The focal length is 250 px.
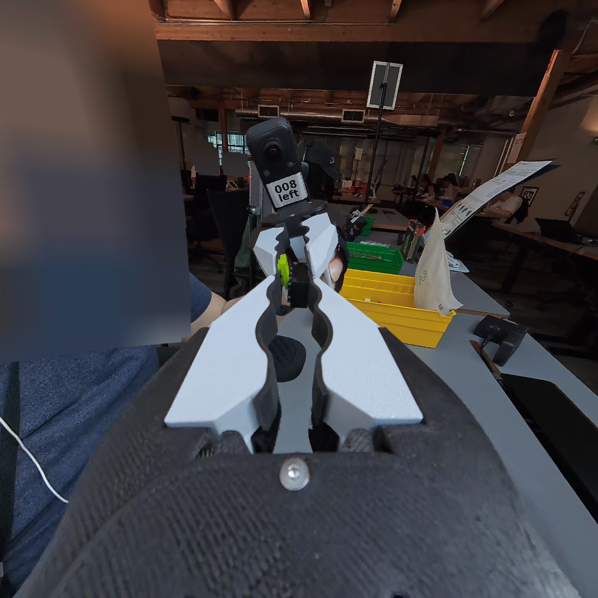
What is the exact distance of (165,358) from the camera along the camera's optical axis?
56.6cm

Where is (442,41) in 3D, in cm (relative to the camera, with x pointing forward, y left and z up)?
(373.6, -213.6, 383.3)

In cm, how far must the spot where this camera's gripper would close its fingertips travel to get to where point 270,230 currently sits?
10.2

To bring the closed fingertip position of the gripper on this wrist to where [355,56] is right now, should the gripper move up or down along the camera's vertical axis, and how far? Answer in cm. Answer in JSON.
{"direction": "up", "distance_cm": 384.8}

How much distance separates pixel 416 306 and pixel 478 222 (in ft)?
12.939

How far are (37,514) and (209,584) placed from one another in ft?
1.130

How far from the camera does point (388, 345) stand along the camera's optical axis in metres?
0.086

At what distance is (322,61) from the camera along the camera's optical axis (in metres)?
4.102

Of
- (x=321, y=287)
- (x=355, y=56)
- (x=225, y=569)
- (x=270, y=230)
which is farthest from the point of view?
(x=355, y=56)

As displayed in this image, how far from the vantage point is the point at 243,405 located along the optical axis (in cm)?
6.7

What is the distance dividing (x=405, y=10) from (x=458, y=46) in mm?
934

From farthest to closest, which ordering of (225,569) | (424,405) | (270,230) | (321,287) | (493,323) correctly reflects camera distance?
(493,323) → (270,230) → (321,287) → (424,405) → (225,569)

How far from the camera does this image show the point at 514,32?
3.563 m

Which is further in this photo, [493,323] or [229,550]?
[493,323]

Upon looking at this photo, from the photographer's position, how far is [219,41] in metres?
4.202

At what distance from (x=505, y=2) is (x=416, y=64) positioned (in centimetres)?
119.1

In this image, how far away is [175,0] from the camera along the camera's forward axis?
4047 mm

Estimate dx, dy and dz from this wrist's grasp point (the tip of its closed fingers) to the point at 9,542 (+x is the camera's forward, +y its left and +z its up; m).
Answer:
(0.066, 0.251, -0.226)

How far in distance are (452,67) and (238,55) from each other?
11.331 ft

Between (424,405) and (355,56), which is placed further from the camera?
(355,56)

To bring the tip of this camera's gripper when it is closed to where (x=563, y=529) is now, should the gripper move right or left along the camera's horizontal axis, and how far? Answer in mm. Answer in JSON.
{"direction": "right", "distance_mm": 306}

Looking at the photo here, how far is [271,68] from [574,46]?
4405 millimetres

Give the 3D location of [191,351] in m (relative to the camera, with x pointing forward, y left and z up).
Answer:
(0.084, 0.036, -0.018)

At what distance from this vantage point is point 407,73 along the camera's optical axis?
3.976 m

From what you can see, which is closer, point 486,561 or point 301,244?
point 486,561

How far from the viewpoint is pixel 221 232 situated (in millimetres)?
1381

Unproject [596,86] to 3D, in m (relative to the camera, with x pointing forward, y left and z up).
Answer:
(4.532, -5.375, 3.845)
